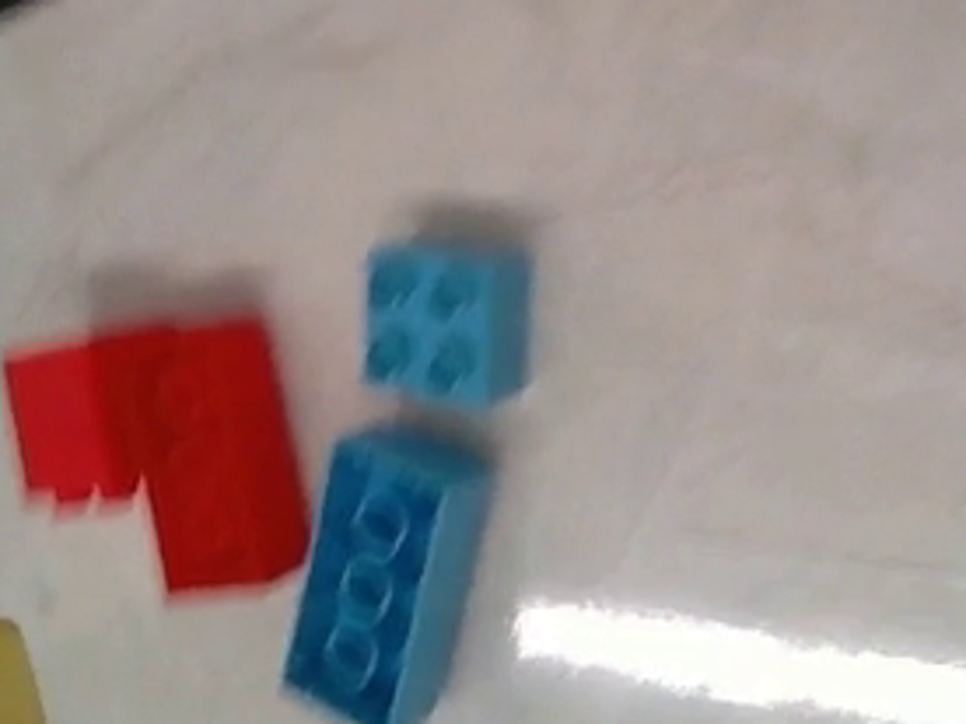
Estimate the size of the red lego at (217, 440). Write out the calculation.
Physical span ≈ 6.1 cm
Opposite edges: (197, 329), (243, 584)
Span in the image = sqrt((243 - 197)^2 + (584 - 329)^2) = 259 px
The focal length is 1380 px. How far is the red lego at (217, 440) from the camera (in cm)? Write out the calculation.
Depth = focal length * physical span / span in the image = 1380 * 6.1 / 259 = 32.5 cm
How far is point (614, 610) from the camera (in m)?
0.301
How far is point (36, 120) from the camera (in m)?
0.376
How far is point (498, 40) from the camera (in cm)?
30.7
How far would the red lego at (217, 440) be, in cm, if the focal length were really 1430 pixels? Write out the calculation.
Depth = focal length * physical span / span in the image = 1430 * 6.1 / 259 = 33.7 cm
